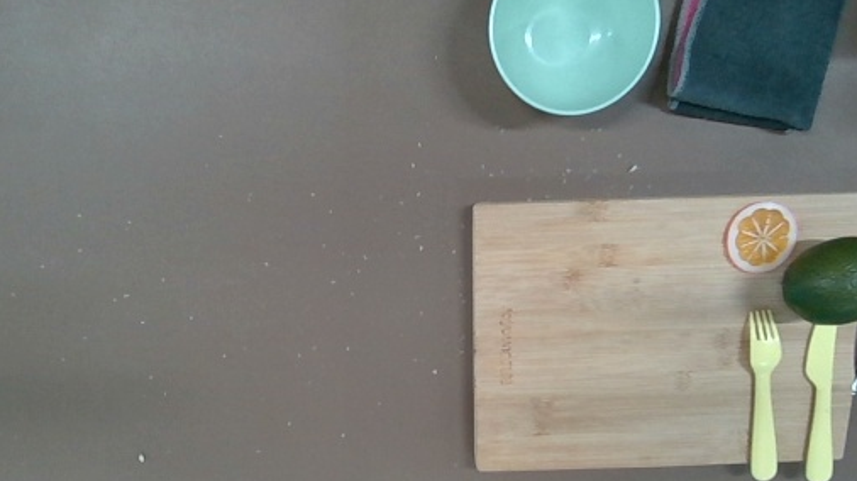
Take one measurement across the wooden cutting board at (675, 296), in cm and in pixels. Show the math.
Physical span ~ 23.7 cm
Edges: (673, 198), (681, 464)
Span in pixels = sqrt((681 - 673)**2 + (464 - 198)**2) = 266 px
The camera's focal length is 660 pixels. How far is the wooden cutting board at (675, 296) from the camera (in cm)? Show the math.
Depth = focal length * physical span / span in pixels = 660 * 23.7 / 266 = 58.8 cm
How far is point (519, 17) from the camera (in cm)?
48.7
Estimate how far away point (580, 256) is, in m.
0.538
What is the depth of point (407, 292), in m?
0.562
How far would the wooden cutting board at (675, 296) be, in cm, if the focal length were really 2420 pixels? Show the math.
Depth = focal length * physical span / span in pixels = 2420 * 23.7 / 266 = 215.6 cm
